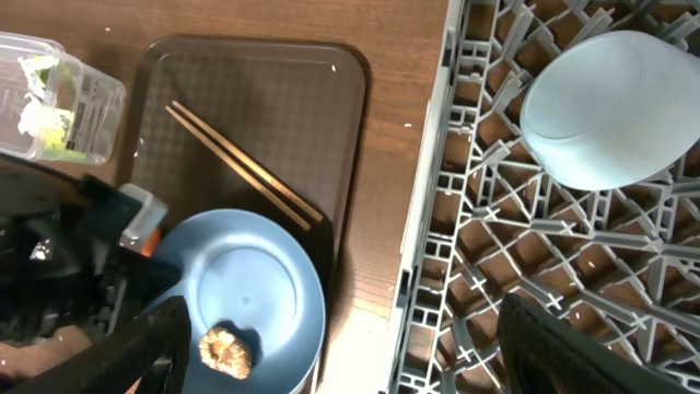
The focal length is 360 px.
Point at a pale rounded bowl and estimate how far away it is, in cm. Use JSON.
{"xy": [602, 109], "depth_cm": 24.4}
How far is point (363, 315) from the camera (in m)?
0.374
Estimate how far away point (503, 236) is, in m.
0.340
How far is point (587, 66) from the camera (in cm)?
25.7
